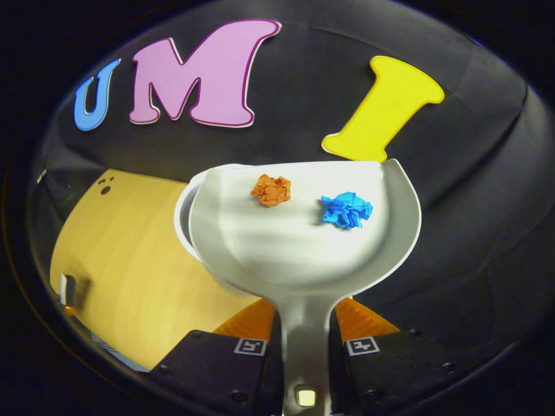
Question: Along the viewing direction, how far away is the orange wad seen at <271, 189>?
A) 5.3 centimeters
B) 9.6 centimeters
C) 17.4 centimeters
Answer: C)

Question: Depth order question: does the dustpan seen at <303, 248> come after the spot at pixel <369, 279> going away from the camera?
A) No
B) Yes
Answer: B)

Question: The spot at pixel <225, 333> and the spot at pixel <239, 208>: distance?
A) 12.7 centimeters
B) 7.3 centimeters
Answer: A)

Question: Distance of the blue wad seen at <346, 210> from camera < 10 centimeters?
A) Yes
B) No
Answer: B)

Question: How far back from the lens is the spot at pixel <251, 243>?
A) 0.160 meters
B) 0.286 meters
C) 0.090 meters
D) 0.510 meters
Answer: A)

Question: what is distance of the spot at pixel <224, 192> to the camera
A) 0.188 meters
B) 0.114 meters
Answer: A)

